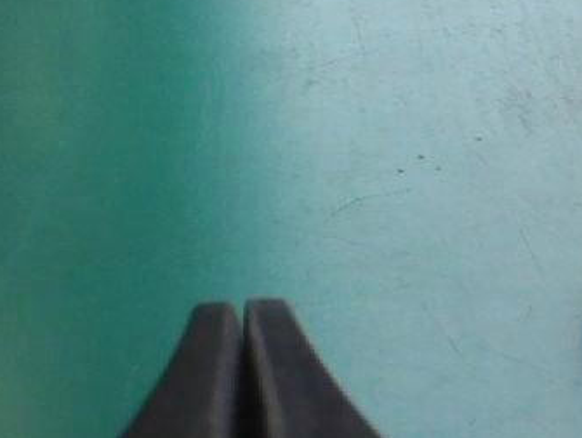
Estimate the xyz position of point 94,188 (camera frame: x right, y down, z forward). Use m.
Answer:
(-0.090, -0.014, 0.389)

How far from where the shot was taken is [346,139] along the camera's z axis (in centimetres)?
40.6

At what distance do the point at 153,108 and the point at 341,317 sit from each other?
16.0cm

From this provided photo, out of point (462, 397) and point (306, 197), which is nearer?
point (462, 397)

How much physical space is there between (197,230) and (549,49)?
0.215 m

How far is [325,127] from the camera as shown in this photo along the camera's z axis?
1.359 ft

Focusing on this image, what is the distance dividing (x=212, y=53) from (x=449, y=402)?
0.238 m

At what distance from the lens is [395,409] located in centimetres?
30.6

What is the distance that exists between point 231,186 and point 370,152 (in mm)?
67

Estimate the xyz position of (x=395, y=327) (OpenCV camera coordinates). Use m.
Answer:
(0.039, 0.040, 0.330)

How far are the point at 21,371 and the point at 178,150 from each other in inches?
5.18

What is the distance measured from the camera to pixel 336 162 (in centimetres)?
39.6

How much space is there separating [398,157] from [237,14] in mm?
152

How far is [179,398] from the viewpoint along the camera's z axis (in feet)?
0.300

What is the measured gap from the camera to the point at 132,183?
390mm

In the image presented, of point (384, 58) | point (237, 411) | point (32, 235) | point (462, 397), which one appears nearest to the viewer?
point (237, 411)

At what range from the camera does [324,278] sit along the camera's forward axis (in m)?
0.347

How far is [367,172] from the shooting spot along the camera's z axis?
0.390 meters

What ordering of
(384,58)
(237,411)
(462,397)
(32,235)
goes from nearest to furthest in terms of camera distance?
(237,411) < (462,397) < (32,235) < (384,58)

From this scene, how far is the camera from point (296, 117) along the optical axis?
0.420 meters

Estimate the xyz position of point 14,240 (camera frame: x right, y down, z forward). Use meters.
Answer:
(-0.119, 0.010, 0.368)

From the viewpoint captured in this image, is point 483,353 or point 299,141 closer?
point 483,353

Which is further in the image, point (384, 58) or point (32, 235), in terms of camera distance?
point (384, 58)
